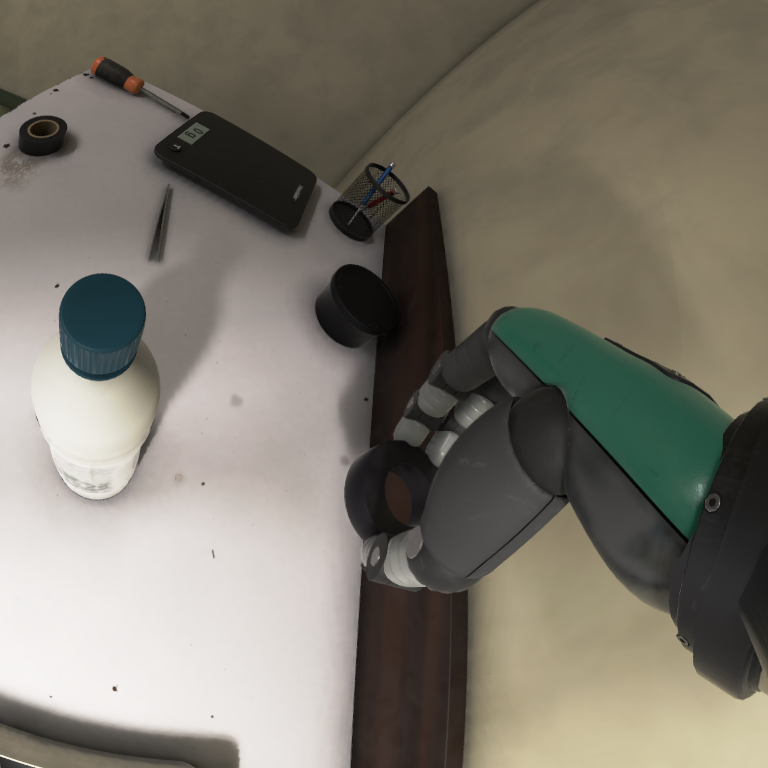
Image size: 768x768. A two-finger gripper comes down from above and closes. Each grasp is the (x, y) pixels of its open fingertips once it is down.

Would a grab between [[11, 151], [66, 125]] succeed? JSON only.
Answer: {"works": true}

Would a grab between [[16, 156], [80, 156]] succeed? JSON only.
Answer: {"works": false, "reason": "slips"}

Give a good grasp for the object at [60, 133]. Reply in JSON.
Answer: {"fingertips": [[10, 141], [72, 138]]}

